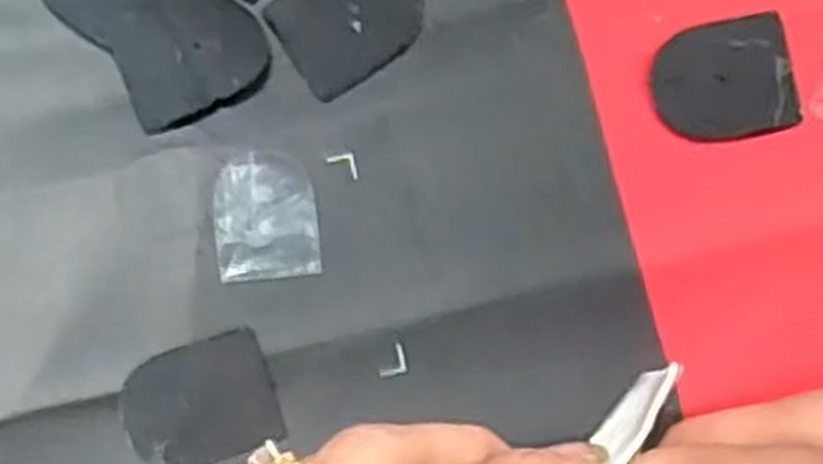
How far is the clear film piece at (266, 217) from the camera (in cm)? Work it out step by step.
Endpoints: (266, 153), (266, 281)
Real span ≈ 2.9 cm
Span in pixels = 281 − 153 = 128 px
Focal length ≈ 1080 px
Distance from the camera = focal length × real span / span in pixels = 1080 × 2.9 / 128 = 24.5 cm
